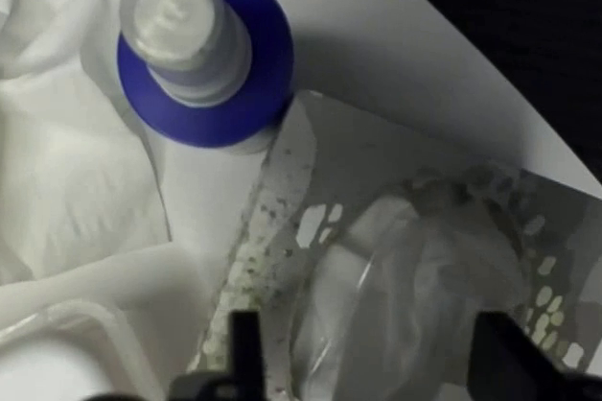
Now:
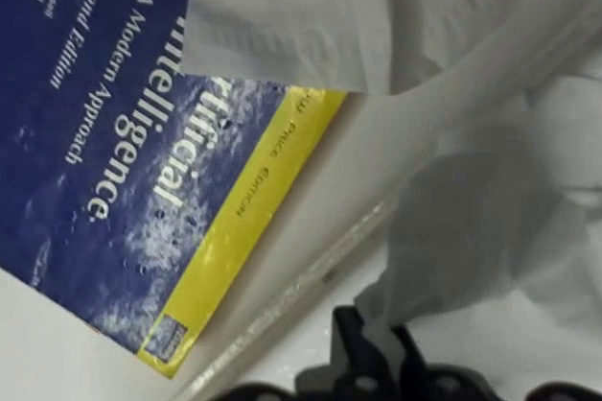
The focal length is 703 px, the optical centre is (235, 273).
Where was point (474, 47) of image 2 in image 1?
[72, 269]
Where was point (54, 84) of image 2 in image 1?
out of view
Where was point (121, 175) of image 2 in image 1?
out of view
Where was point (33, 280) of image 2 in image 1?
out of view
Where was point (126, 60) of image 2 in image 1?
out of view
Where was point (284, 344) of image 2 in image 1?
out of view
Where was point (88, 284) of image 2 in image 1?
out of view
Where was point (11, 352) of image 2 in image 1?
out of view
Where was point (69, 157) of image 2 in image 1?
out of view
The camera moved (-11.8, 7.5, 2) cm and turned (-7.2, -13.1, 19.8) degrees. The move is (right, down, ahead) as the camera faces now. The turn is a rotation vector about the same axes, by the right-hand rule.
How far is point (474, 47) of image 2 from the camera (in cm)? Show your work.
In image 1: (72, 269)
Lens distortion: small
With the camera's turn undone = (72, 269) rotated by (7.2, 13.1, -19.8) degrees = (225, 210)
Shift in x = 225 - 474 = -249 px
Pixels from centre = 225 - 235 = -10 px
Depth = (focal length · move right - pixels from centre · move ahead) / shift = (703 · (-11.8) - (-10) · 2) / (-249) = (-8295.4 - (-20)) / (-249) = -8275.4 / (-249) = 33.2 cm
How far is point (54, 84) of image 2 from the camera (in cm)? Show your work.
In image 1: out of view, so can't triangulate
Estimated depth ≈ 34.4 cm
